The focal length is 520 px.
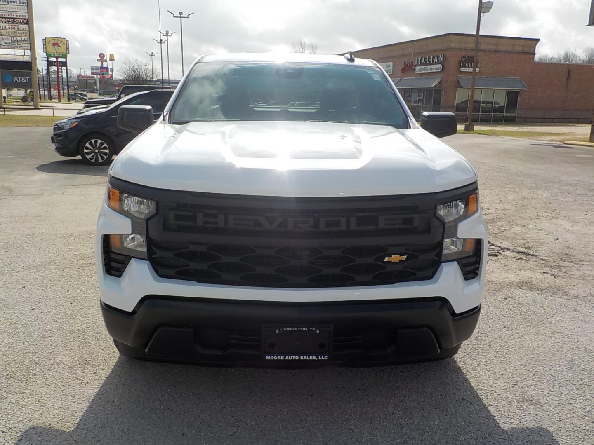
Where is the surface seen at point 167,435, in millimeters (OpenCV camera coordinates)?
(-606, 998, 2449)

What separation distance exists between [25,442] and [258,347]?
114 centimetres

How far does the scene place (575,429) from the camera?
255 centimetres

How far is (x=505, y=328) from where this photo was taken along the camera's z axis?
12.1 feet

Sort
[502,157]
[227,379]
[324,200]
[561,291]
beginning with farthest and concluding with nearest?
[502,157] > [561,291] > [227,379] > [324,200]

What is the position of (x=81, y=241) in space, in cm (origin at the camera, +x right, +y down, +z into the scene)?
(-232, 20, 563)

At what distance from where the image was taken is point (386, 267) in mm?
2381

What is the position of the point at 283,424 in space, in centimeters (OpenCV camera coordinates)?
(-7, 99, 255)

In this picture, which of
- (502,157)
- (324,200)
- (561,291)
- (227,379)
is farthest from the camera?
(502,157)

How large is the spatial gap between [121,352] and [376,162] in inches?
62.7

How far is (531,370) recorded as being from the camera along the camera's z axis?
3.11 m

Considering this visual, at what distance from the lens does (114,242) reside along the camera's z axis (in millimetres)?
2459

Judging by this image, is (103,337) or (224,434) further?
(103,337)

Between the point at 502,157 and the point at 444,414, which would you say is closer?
the point at 444,414

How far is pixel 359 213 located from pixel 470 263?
65 cm

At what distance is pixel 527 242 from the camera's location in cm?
584

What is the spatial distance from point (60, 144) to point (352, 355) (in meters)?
10.3

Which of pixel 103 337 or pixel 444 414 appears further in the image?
pixel 103 337

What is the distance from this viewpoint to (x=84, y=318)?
370cm

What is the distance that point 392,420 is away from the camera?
2.59 m

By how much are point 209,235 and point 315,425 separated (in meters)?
1.07

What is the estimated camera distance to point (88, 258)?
501 cm

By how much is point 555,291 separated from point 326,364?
2.85 metres
